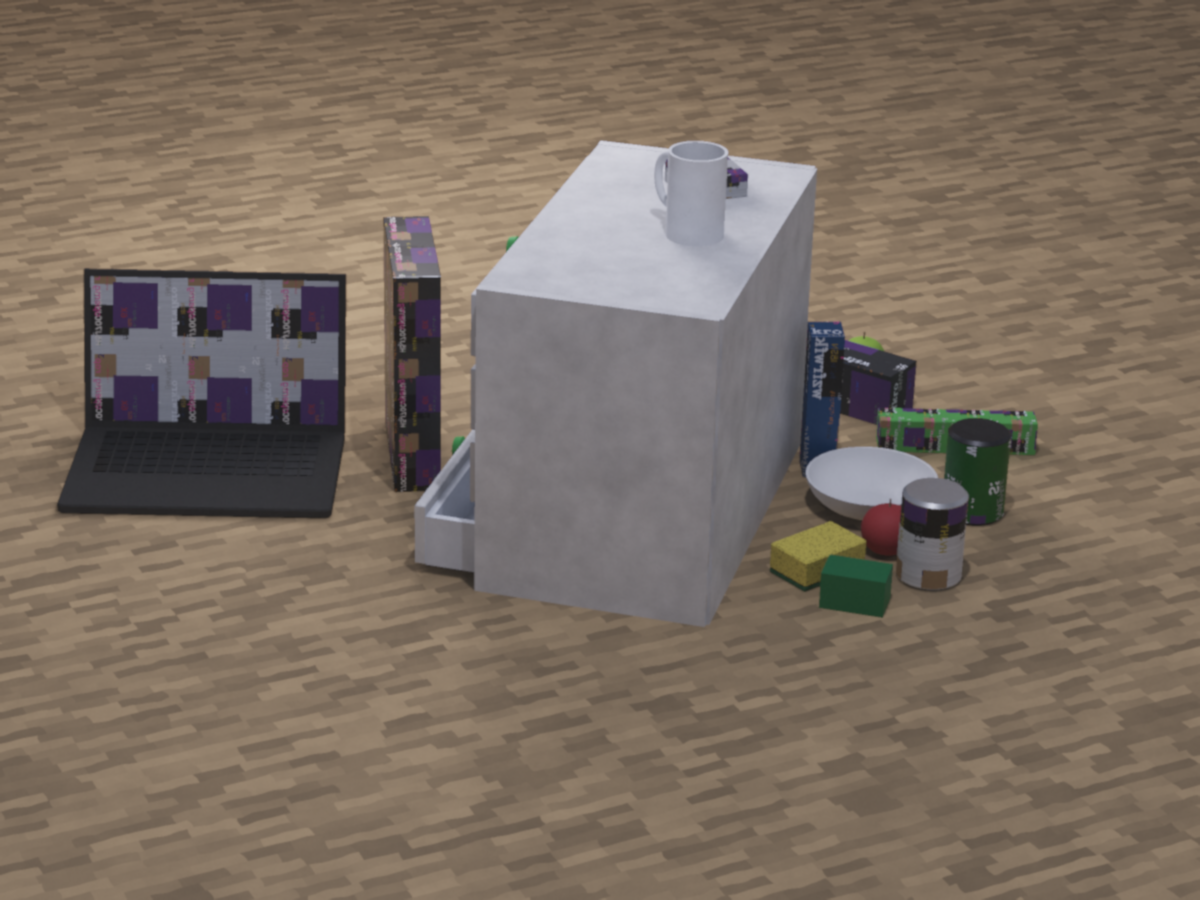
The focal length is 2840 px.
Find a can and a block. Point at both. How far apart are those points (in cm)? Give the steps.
Can: pixel (979, 466), depth: about 330.8 cm
Block: pixel (855, 586), depth: about 313.3 cm
Gap in the image plane: about 20.7 cm
Depth gap = 330.8 - 313.3 = 17.5 cm
Distance = sqrt(gap in the image plane^2 + depth gap^2) = sqrt(20.7^2 + 17.5^2) = 27.1 cm
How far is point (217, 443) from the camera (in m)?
3.466
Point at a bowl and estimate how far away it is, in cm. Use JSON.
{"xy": [863, 478], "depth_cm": 342.8}
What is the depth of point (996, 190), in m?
4.362
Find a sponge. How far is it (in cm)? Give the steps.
Position in the image: (812, 553)
Edges: (772, 573), (863, 539)
Size in pixels = sqrt((863 - 772)^2 + (573 - 539)^2) = 97 px
Actual size: about 11.1 cm
Distance = focal length * actual size / size in pixels = 2840 * 11.1 / 97 = 325.0 cm
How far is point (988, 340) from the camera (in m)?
3.841
